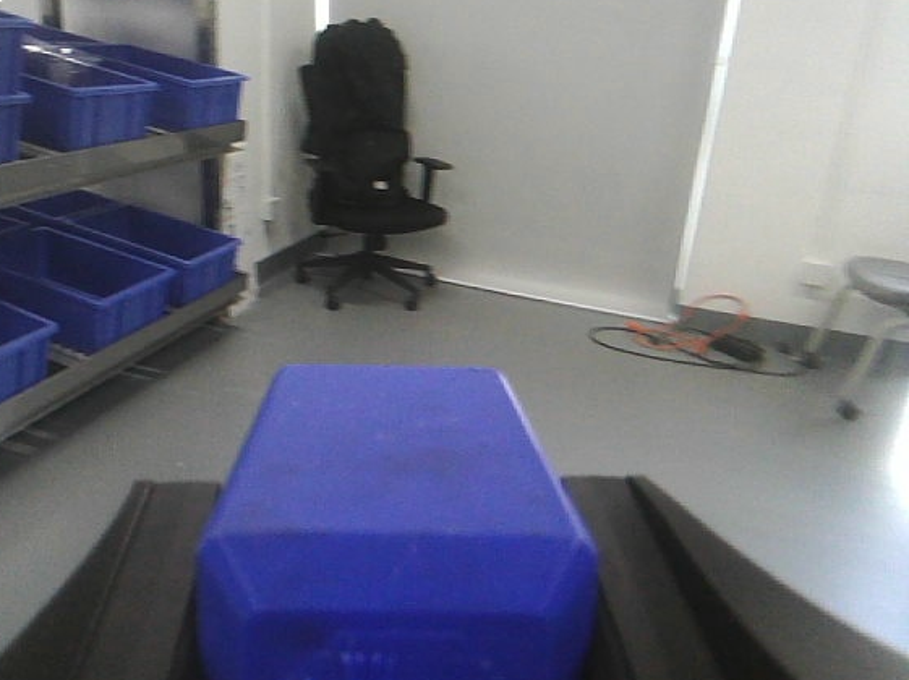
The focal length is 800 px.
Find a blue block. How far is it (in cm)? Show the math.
Position in the image: (396, 551)
Endpoints: (200, 548), (593, 548)
Size in pixels = 593 - 200 = 393 px
Real size ≈ 4.0 cm
Depth = focal length × real size / size in pixels = 800 × 4.0 / 393 = 8.1 cm
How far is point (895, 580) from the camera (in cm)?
185.9
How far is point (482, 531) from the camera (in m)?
0.082
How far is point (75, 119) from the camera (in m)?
1.833
